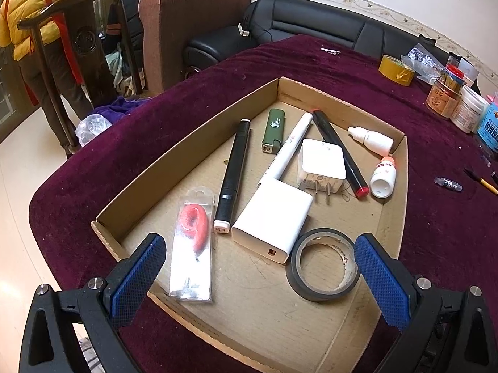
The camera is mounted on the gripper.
Locate a black sofa with one point.
(312, 25)
Find a green lighter and give the pixel.
(274, 132)
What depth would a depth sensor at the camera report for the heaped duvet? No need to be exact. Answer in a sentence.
This image doesn't seem to have a heaped duvet in it.
Point to the shallow cardboard tray, then give the depth in cm.
(185, 148), 20 centimeters
